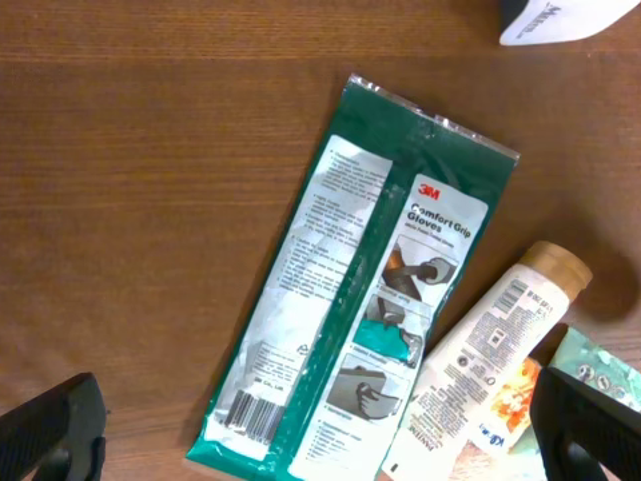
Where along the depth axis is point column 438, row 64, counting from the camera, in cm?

Roughly 33.8 cm

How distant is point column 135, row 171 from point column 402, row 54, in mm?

Roughly 218 mm

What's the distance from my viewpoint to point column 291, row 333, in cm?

Roughly 31.5 cm

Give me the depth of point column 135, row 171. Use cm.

Roughly 30.7 cm

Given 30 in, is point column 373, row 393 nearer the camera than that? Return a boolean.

True

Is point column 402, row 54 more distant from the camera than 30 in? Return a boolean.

False

